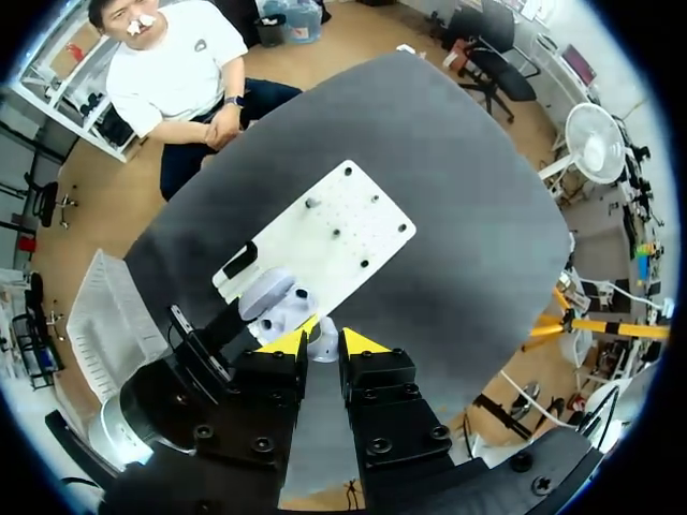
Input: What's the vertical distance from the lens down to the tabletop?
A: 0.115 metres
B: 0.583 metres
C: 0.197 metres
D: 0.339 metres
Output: D
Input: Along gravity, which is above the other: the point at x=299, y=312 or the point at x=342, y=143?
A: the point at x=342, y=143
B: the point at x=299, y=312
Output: B
